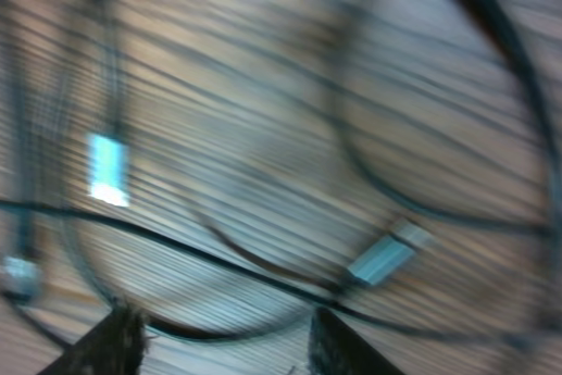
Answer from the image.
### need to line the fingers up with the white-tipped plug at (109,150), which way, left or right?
For the white-tipped plug at (109,150), it's left.

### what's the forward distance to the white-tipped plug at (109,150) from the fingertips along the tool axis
Still 2.5 inches.

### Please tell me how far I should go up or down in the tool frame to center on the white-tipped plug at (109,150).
Move 1.1 inches up.

